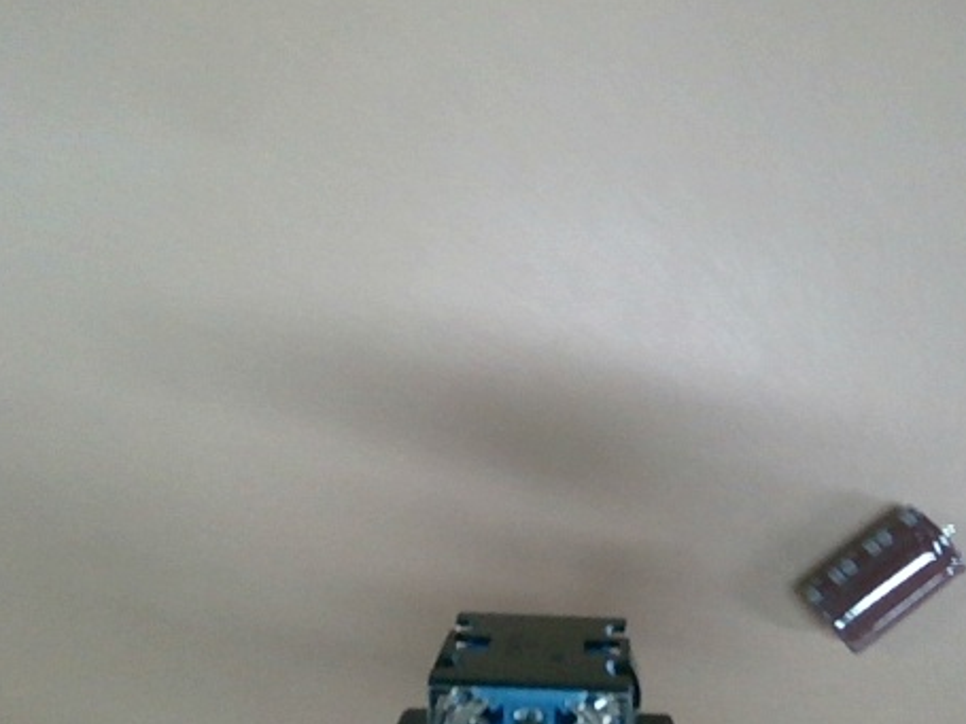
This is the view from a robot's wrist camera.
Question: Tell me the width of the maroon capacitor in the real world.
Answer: approximately 3.1 centimeters

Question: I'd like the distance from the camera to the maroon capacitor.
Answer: approximately 28.7 centimeters

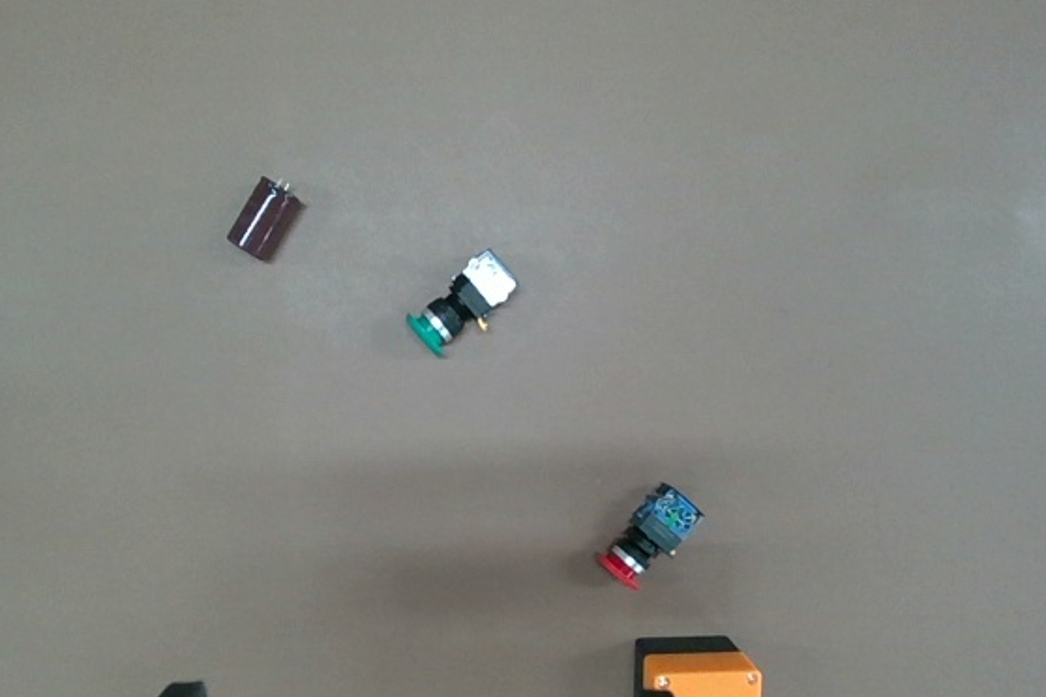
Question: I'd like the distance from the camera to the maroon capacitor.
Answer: approximately 50.4 centimeters

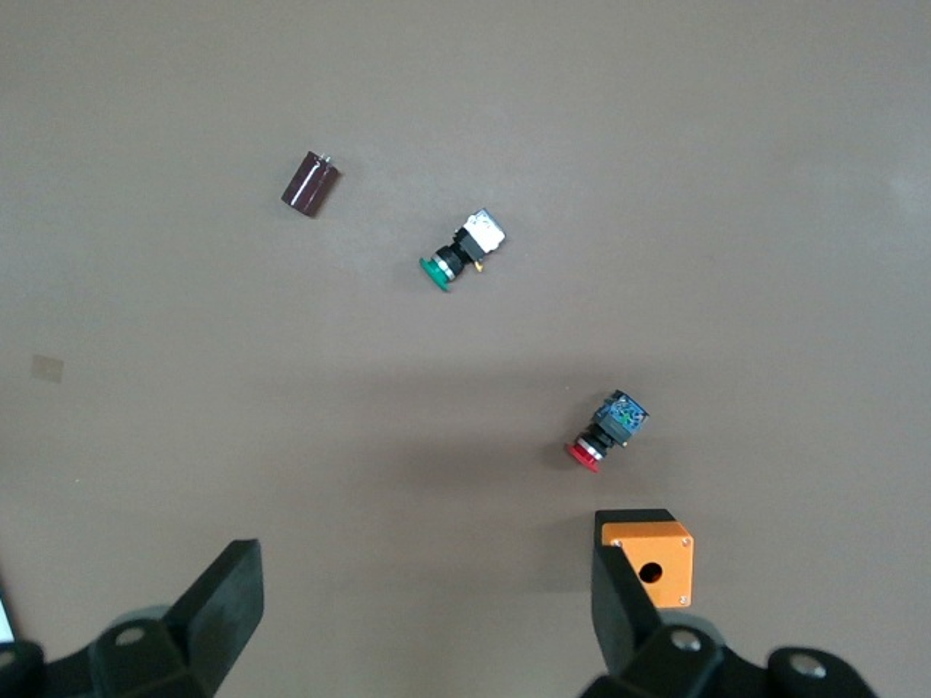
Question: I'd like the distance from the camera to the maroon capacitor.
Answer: approximately 50.5 centimeters

